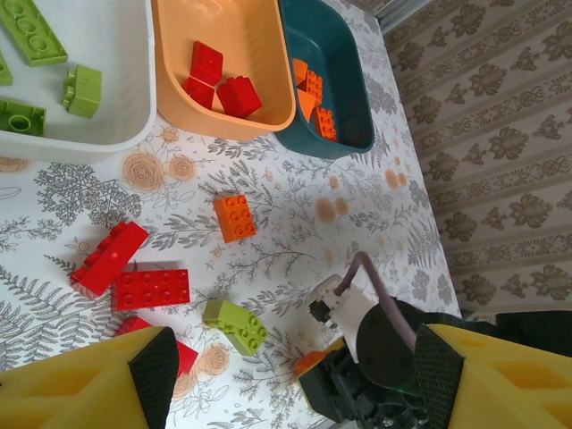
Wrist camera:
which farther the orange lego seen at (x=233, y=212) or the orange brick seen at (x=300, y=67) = orange brick
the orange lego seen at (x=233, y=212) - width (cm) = 3.5
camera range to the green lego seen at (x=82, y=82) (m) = 0.289
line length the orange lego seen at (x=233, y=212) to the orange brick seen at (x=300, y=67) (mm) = 258
